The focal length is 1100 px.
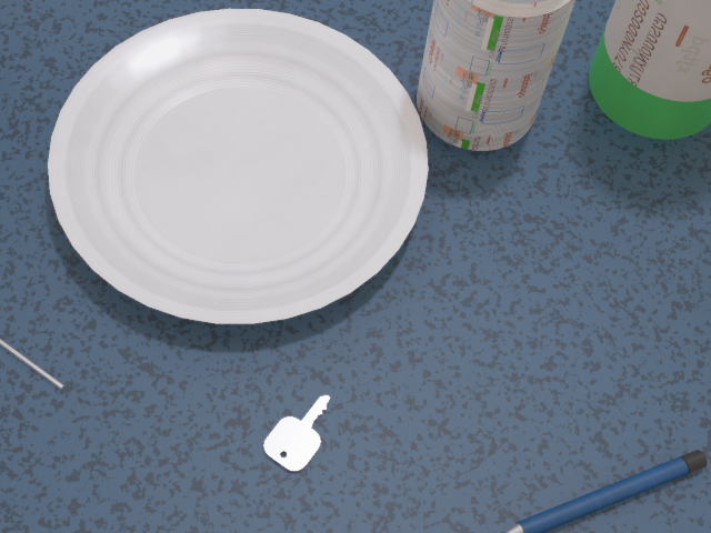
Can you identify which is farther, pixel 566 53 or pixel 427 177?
pixel 566 53

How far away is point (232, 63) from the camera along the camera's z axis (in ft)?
2.326

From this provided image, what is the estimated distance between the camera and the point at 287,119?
27.45 inches

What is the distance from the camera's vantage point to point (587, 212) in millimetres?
683

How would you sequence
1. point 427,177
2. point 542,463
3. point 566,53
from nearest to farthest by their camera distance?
point 542,463 < point 427,177 < point 566,53

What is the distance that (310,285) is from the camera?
62.7cm

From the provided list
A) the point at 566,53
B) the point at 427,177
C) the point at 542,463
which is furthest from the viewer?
the point at 566,53

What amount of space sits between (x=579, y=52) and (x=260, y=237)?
0.258 metres

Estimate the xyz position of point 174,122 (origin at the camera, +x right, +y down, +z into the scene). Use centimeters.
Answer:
(-11.4, -9.1, 69.1)

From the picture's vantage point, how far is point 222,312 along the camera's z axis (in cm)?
61.0

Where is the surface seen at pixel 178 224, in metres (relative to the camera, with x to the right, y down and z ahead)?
(-0.106, -0.025, 0.655)

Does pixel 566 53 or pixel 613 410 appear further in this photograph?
pixel 566 53

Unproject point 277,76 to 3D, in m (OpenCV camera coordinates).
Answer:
(-0.051, -0.123, 0.709)

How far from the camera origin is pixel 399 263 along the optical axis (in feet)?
2.155

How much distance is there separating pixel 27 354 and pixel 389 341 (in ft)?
0.673

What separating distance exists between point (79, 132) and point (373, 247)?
0.194m

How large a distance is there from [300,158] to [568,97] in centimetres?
18.3

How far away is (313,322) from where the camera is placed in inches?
24.99

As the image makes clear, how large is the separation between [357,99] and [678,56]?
0.194 metres

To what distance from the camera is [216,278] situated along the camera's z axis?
2.082 ft

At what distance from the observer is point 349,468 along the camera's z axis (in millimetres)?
595

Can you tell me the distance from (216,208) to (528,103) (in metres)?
0.198
